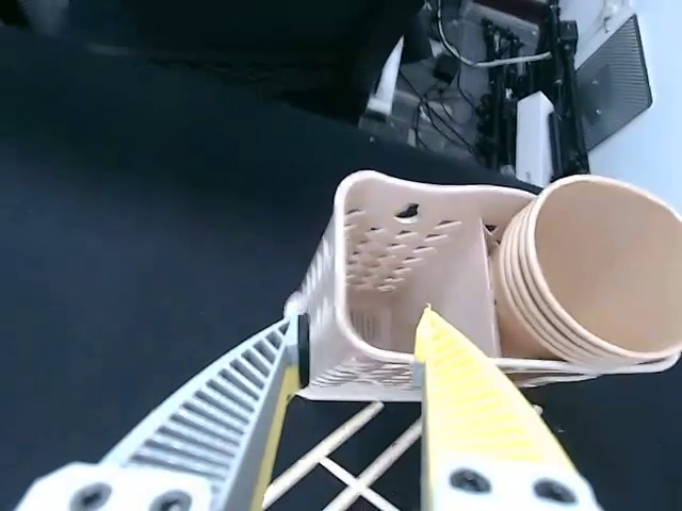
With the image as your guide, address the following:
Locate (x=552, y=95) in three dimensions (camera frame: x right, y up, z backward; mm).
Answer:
(631, 437, -1378)

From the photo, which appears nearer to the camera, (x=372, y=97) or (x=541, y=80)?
(x=372, y=97)

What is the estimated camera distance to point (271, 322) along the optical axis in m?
0.331

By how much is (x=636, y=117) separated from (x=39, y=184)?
1.228 m

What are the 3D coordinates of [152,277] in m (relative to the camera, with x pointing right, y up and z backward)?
(-0.118, -0.019, -0.324)

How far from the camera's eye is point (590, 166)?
4.025 feet

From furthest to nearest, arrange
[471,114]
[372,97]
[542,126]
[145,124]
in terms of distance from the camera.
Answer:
[471,114], [542,126], [372,97], [145,124]

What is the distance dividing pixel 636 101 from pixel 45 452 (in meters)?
1.313

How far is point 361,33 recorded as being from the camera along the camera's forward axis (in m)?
0.482

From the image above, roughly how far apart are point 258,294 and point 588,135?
1222 mm

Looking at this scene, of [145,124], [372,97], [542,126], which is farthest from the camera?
[542,126]

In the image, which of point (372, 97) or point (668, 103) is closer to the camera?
point (372, 97)

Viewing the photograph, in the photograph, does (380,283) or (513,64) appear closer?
(380,283)

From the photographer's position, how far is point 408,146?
0.414m

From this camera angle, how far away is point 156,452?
0.081m

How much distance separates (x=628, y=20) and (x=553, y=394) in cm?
123.1

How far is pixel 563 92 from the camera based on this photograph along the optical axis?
134.2 centimetres

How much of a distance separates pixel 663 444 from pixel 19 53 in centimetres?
56.5

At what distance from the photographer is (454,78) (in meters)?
1.549

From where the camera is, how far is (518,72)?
4.925 ft

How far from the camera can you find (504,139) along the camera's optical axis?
1.377 meters

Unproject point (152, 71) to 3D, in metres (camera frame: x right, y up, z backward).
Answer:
(-0.139, 0.140, -0.384)

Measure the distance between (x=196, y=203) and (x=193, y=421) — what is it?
28.1 centimetres
